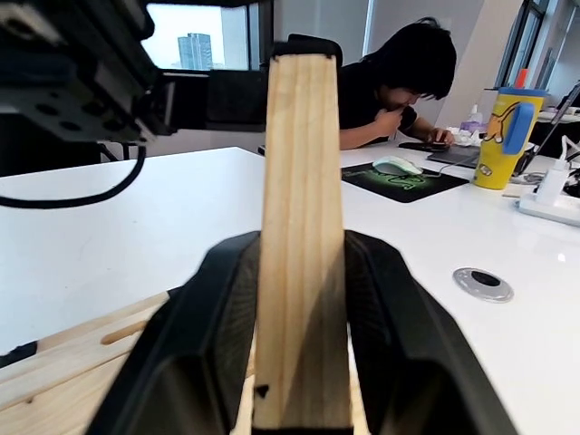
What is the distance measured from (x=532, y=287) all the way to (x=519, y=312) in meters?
0.059

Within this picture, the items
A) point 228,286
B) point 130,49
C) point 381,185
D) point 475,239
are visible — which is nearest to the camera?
point 228,286

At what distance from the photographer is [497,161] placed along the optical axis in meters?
0.597

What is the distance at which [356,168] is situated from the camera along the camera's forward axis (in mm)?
741

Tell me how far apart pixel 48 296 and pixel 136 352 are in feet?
0.986

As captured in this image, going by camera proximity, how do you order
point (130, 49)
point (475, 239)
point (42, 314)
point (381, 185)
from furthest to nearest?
point (381, 185) > point (475, 239) > point (42, 314) > point (130, 49)

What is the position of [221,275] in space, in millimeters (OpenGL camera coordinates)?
(-17, -11, -64)

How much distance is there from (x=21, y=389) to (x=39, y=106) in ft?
0.629

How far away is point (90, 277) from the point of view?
0.956 ft

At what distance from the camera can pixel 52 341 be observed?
214 millimetres

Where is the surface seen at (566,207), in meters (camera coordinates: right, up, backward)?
(0.468, 0.037, -0.470)

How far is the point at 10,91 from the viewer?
0.082 meters

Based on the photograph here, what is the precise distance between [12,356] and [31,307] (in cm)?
6.4

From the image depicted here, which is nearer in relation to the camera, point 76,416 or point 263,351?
point 263,351

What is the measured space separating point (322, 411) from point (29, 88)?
0.127m

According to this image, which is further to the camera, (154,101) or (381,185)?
(381,185)

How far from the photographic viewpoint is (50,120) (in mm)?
98

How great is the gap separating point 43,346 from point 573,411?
1.270 feet

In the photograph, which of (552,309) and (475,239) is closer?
(552,309)

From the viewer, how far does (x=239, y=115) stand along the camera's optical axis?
0.427ft

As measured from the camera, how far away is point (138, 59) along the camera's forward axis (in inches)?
4.30

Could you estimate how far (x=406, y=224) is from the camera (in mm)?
440

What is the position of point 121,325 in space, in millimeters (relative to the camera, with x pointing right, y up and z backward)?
(-139, -77, -221)
